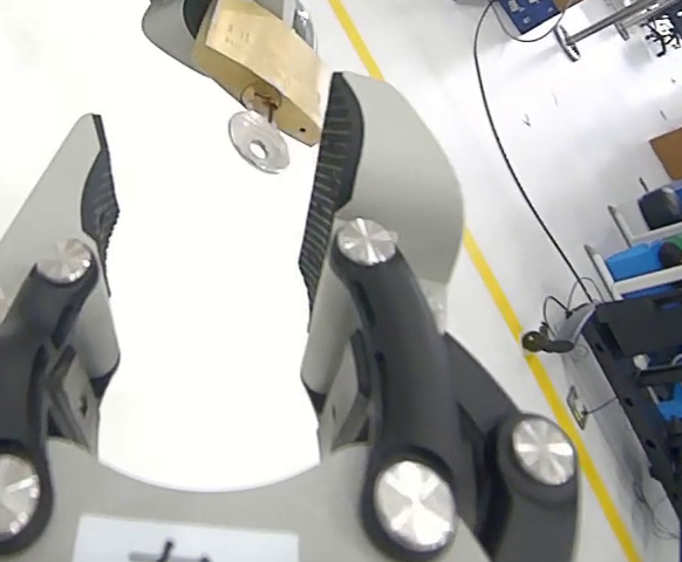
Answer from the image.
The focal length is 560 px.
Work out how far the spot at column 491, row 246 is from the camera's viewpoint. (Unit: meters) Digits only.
2.45
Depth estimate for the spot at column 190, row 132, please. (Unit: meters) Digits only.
0.39
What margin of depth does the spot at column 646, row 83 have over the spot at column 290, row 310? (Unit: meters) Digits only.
5.62
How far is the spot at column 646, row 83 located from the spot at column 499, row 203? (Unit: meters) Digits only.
4.46
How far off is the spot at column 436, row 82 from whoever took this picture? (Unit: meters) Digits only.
2.57
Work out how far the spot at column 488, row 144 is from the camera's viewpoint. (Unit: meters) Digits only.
2.75
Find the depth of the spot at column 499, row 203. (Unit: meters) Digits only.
2.63
